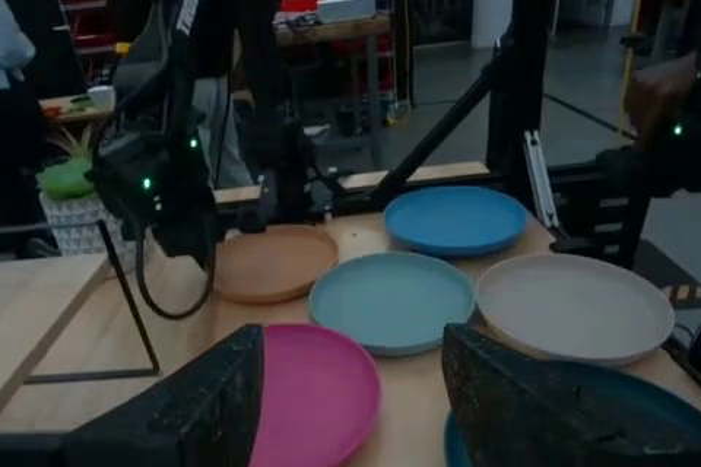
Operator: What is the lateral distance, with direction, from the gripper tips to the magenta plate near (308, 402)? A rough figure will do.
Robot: left 2 cm
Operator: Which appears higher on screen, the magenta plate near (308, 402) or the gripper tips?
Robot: the gripper tips
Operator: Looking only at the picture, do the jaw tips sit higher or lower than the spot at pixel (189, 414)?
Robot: higher
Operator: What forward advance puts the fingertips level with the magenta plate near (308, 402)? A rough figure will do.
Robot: ~27 cm
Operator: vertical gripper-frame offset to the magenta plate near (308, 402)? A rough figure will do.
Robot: down 21 cm
